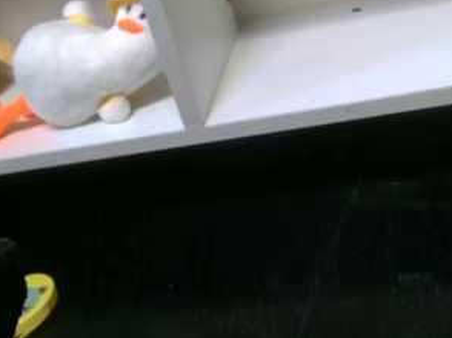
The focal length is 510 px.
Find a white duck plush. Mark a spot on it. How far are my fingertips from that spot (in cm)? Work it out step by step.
Where the fingertips would meet: at (264, 253), depth ≈ 9.9 cm
White duck plush: at (83, 63), depth ≈ 34.0 cm
Forward = object depth - fingertip depth = 34.0 - 9.9 = 24.1 cm
Right of the fingertips ≈ -12.2 cm
Down from the fingertips ≈ -5.4 cm
Straight-line distance = √(forward² + right² + down²) = √(24.1² + (-12.2)² + (-5.4)²) = 27.5 cm
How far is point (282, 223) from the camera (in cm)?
35.4
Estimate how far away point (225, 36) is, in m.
0.42
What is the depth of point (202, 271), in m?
0.33
